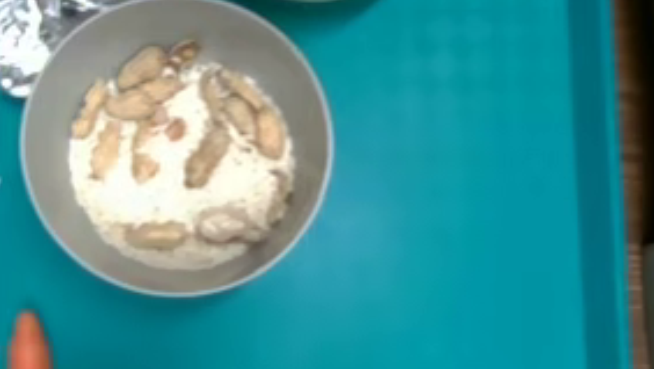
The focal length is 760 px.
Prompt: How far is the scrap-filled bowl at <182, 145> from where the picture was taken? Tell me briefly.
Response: Looks like 0.333 m.

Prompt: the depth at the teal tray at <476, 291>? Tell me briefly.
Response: About 0.354 m.

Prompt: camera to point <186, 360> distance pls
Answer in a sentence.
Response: It's about 0.332 m away.

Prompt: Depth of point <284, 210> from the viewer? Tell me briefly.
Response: About 0.335 m.

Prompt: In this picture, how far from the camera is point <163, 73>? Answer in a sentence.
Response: The camera is 0.338 m from point <163, 73>.

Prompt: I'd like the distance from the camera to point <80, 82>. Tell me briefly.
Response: Somewhere near 0.318 m.

